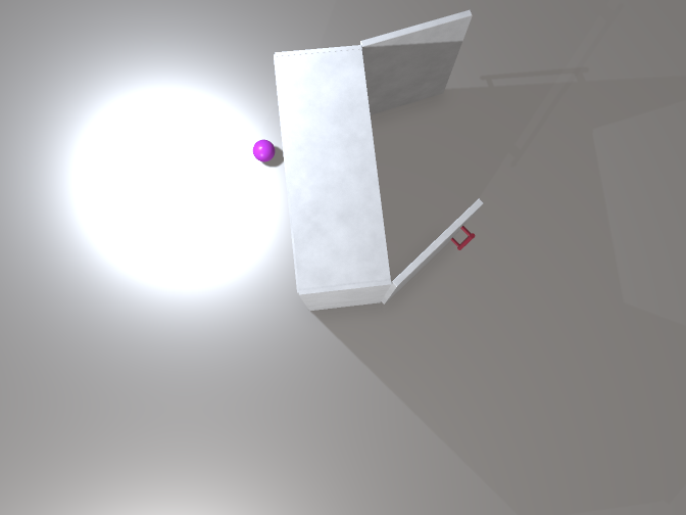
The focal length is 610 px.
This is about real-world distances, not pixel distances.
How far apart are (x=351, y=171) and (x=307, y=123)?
5.20 inches

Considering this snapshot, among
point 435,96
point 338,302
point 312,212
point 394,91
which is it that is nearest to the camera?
point 312,212

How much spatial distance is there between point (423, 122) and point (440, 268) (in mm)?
397

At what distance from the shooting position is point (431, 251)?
118.1 cm

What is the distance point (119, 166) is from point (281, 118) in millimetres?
592

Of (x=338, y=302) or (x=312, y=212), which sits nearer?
(x=312, y=212)

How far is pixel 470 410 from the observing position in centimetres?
150.2

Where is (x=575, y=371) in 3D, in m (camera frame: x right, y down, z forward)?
(0.588, 0.288, 1.517)

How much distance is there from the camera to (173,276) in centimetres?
155.9

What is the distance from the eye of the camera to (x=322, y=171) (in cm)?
120.8

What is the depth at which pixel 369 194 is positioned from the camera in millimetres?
1200

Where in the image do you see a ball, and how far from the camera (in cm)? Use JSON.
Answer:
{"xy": [263, 150], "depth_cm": 155.6}

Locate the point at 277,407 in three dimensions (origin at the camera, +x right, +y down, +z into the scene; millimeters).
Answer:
(-160, 366, 1505)

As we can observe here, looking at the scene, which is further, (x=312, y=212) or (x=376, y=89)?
(x=376, y=89)

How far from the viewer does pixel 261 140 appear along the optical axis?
5.148ft

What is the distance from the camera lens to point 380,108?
160.5 centimetres

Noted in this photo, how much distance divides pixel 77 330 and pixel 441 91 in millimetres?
1112

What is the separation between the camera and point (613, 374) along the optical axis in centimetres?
151.6
